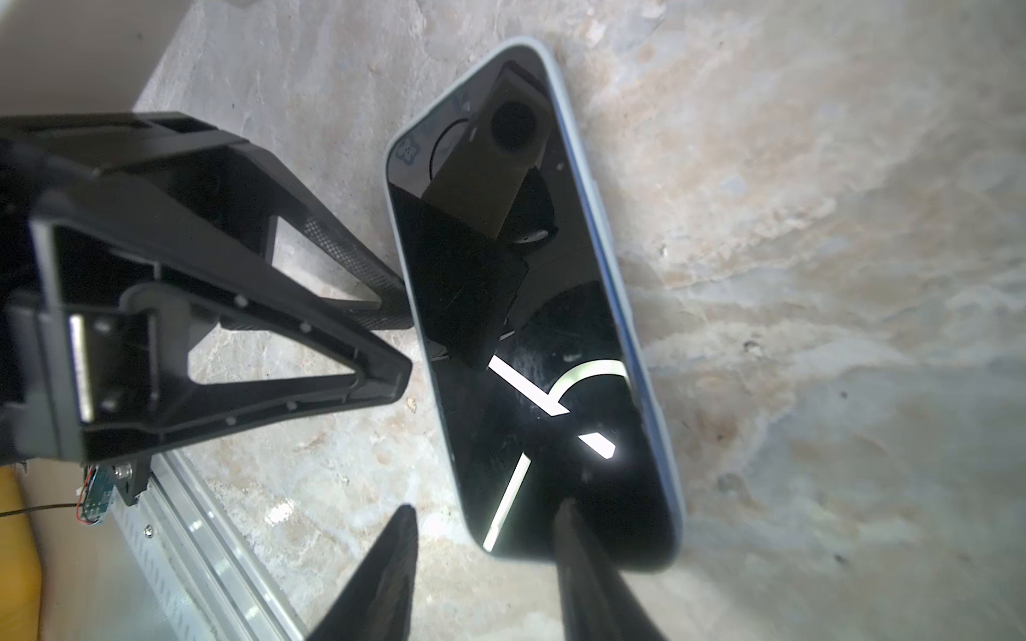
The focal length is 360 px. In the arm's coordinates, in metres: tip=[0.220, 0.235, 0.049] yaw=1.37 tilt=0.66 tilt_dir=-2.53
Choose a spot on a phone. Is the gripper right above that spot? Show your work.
Phone: at (550, 415)
Where the gripper would land: (526, 479)
Error right in the picture ~ 0.009 m
Error up in the picture ~ 0.022 m
Picture right, in the arm's axes = (cos(yaw), sin(yaw)) = (cos(1.37), sin(1.37)) = (0.199, 0.980)
Picture up, in the arm's axes = (-sin(yaw), cos(yaw)) = (-0.980, 0.199)
Move = error right * picture right + error up * picture up = 0.009 * (0.199, 0.980) + 0.022 * (-0.980, 0.199) = (-0.020, 0.013) m
Goal = tip + move = (0.220, 0.235) + (-0.020, 0.013) = (0.200, 0.248) m
Distance to move = sqrt((-0.020)**2 + 0.013**2) = 0.024 m
Lined up (within 0.02 m)? 0.024 >= 0.02, so no
